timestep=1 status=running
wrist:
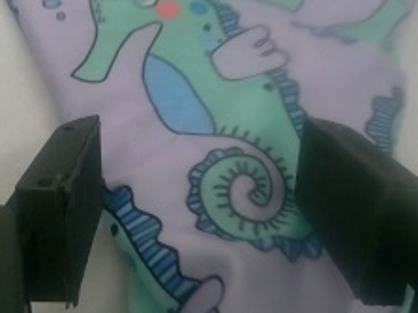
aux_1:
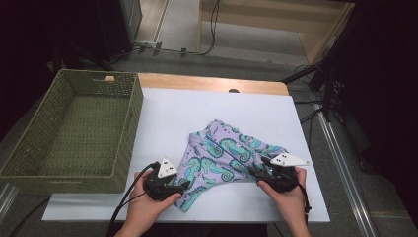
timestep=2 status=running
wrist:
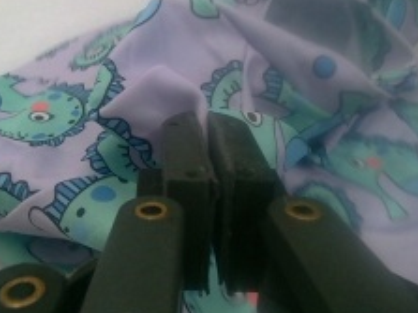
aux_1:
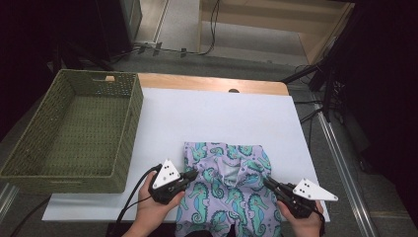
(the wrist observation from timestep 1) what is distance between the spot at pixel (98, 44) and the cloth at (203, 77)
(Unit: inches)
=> Approximately 1.3 inches
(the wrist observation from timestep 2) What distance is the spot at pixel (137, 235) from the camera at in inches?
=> Approximately 2.7 inches
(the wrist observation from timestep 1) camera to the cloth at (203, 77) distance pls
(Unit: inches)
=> Approximately 4.6 inches
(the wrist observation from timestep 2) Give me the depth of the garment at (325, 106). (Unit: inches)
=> Approximately 7.7 inches
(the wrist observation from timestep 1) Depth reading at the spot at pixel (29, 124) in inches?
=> Approximately 4.7 inches
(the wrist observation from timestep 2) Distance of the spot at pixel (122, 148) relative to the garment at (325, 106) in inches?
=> Approximately 4.1 inches
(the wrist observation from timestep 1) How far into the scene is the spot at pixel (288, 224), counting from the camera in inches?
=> Approximately 3.9 inches
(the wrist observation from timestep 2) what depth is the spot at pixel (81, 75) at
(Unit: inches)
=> Approximately 8.5 inches
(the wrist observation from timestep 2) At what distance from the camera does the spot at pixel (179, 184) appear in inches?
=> Approximately 3.2 inches
